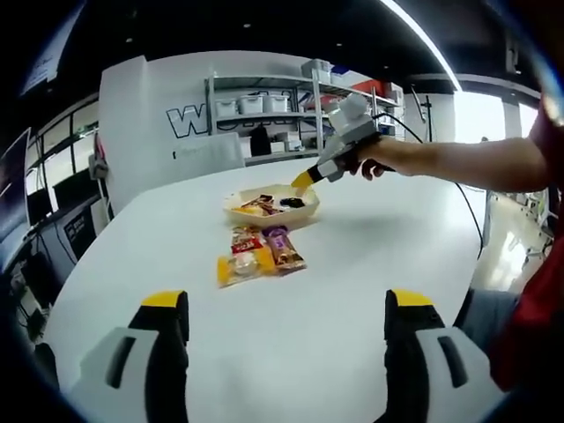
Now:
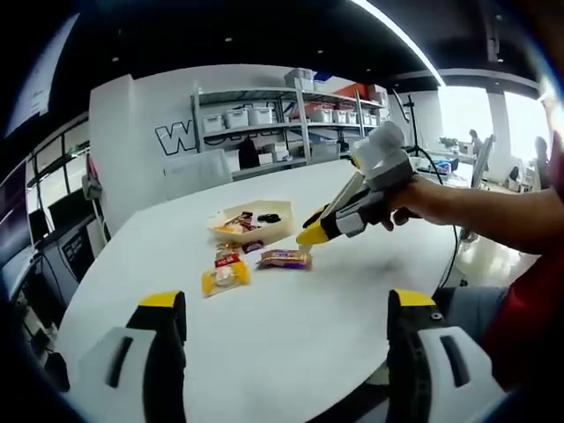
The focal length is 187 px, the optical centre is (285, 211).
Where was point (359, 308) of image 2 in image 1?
hidden
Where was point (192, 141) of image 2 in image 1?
[204, 125]
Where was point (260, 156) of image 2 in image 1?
[272, 144]
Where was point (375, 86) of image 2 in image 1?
[392, 85]
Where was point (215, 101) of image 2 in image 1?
[230, 86]
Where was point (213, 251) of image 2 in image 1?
[230, 234]
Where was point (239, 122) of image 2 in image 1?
[253, 108]
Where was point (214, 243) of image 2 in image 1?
[231, 226]
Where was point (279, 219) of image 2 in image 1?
[303, 205]
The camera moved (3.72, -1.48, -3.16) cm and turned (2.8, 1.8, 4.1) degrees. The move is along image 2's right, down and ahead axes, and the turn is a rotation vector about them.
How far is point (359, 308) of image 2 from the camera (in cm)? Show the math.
Match in image 1: hidden, so can't triangulate
Depth by eye ≈ 18.2 cm
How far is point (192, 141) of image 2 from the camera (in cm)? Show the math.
Match in image 1: (204, 125)
Lens distortion: too large to triangulate
Depth by eye ≈ 235.5 cm
